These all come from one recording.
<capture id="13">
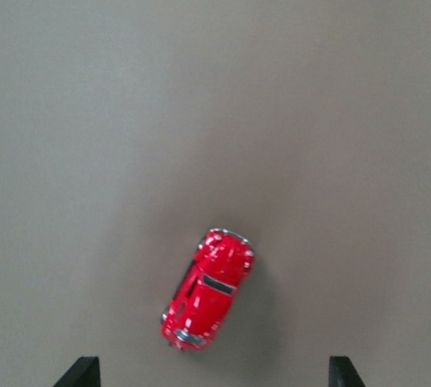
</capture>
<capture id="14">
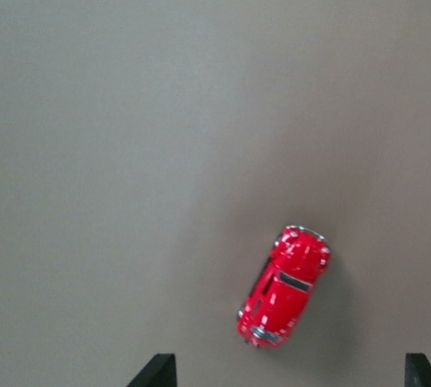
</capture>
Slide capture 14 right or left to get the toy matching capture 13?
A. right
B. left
B
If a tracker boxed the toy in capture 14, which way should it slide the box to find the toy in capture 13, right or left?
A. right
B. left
B
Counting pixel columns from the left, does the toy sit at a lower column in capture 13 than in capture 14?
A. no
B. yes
B
